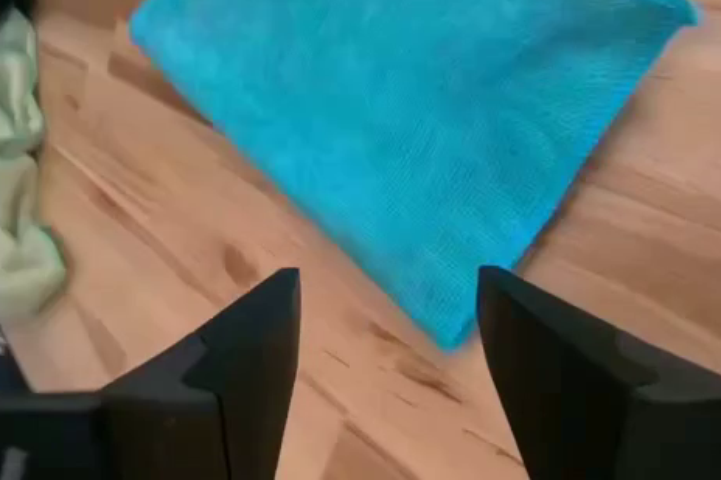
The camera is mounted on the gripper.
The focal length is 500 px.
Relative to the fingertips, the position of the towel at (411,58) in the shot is higher.
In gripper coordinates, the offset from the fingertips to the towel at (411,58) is 2 centimetres to the right, 4 centimetres up and 13 centimetres forward.
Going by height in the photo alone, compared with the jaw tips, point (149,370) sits lower.
